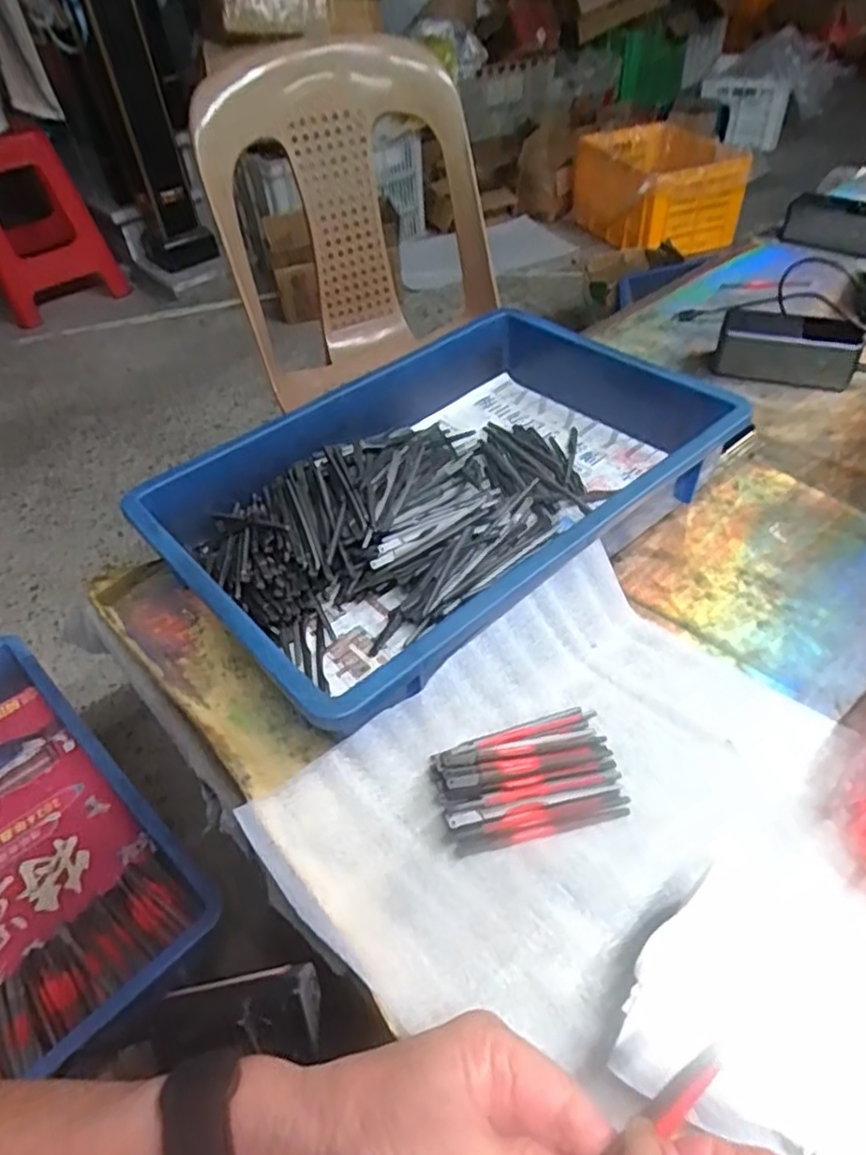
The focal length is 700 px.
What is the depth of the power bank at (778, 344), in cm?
69.6
